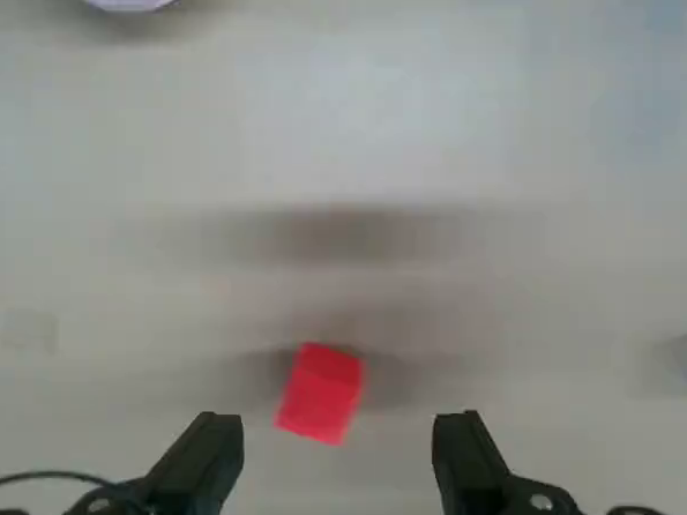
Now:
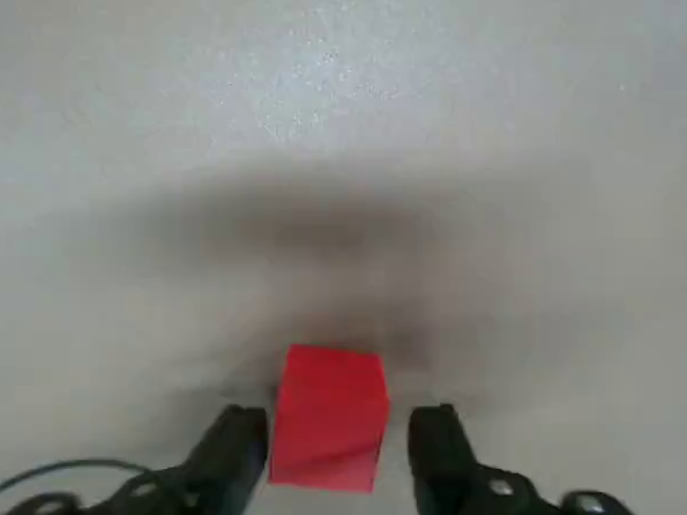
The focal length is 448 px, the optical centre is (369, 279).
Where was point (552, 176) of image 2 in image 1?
[496, 262]
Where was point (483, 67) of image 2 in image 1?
[461, 187]
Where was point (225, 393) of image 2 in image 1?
[254, 363]
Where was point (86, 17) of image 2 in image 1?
[223, 117]
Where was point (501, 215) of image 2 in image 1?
[459, 281]
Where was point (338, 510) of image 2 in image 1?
[313, 462]
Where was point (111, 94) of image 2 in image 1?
[227, 163]
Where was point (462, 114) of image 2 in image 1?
[443, 214]
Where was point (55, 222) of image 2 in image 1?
[173, 232]
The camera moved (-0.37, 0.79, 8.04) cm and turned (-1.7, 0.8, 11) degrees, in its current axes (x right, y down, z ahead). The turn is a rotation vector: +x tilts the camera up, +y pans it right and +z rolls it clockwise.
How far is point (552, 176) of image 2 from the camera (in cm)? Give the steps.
In image 1: (496, 262)
Lens distortion: small
Without the rotation = (496, 262) rotated by (1.7, -0.8, -11) degrees = (483, 226)
Shift in x = 483 - 552 = -69 px
Pixels from centre = 483 - 369 = 114 px
Depth = (focal length * move right - pixels from centre * move ahead) / shift = (448 * (-0.37) - 114 * 8.04) / (-69) = (-165.76 - 916.56) / (-69) = -1082.32 / (-69) = 15.7 cm
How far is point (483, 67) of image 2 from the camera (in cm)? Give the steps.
In image 1: (461, 187)
Lens distortion: small
Without the rotation = (461, 187) rotated by (1.7, -0.8, -11) degrees = (435, 158)
Shift in y = 158 - 67 = 91 px
Pixels from centre = 158 - 279 = -121 px
Depth = (focal length * move down - pixels from centre * move ahead) / shift = (448 * 0.79 - (-121) * 8.04) / 91 = (353.92 - (-972.84)) / 91 = 1326.76 / 91 = 14.6 cm
